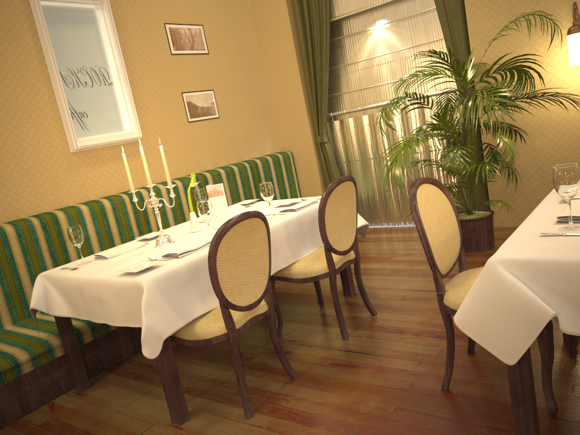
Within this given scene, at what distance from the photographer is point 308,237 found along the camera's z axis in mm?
3218

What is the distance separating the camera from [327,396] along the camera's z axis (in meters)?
2.43

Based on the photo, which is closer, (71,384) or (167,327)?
(167,327)

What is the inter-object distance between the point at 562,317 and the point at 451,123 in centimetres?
268

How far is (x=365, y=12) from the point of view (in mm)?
5214

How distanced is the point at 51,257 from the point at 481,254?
3293 mm

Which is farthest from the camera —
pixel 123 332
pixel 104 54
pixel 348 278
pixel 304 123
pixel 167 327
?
pixel 304 123

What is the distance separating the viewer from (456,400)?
2.19m

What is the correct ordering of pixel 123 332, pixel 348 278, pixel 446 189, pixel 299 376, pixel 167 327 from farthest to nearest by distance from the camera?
pixel 348 278
pixel 123 332
pixel 299 376
pixel 446 189
pixel 167 327

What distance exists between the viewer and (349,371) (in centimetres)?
262

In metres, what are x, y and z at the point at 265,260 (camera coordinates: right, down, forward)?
(-0.12, 0.22, 2.53)

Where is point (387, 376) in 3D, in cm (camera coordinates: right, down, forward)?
(48, 79, 251)

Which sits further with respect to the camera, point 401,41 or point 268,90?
point 268,90

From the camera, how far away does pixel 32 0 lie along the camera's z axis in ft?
12.3

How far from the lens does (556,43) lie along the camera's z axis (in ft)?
13.4

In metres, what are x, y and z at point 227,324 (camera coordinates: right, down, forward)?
(-0.29, 0.50, 2.34)

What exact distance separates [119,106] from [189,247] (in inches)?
89.2

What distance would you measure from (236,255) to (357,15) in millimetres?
3844

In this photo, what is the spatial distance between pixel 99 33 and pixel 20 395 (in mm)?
2970

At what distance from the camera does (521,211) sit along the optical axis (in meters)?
4.57

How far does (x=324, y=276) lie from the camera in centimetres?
297

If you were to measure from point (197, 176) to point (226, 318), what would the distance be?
268 cm

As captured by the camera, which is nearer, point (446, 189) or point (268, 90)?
point (446, 189)
